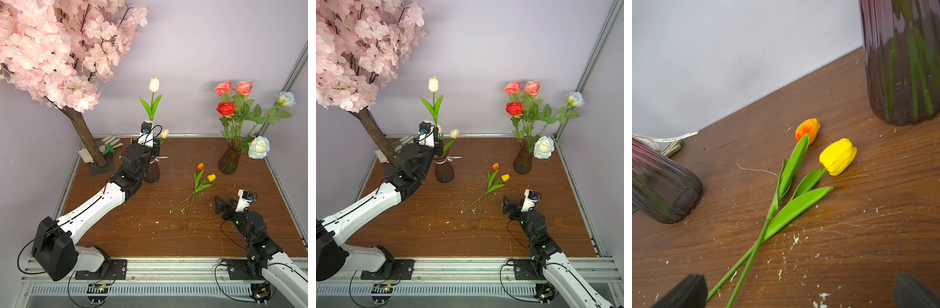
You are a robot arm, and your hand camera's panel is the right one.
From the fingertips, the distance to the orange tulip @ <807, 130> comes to 25.6 centimetres.
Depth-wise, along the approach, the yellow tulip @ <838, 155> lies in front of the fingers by 16.5 centimetres.
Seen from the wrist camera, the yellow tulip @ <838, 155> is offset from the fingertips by 5.6 centimetres right.
